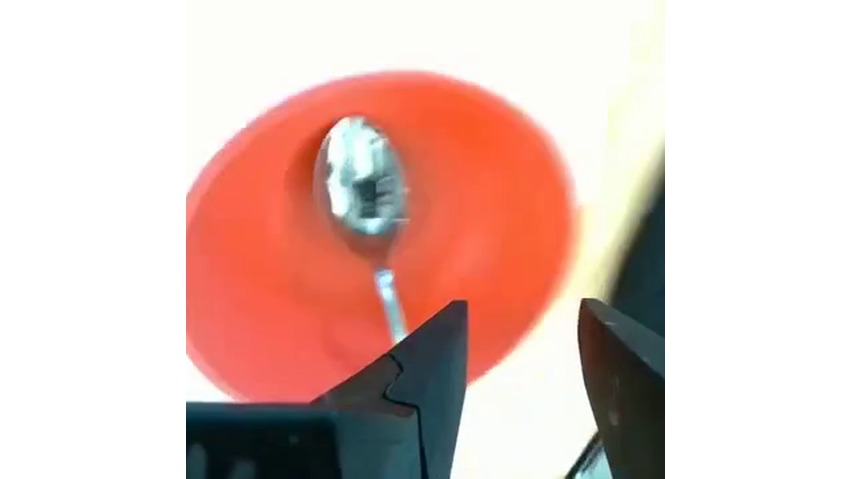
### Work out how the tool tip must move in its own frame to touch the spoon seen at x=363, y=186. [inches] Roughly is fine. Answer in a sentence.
My fingers reach the spoon seen at x=363, y=186 once I move 2 inches left, 1 inch up and 3 inches forward.

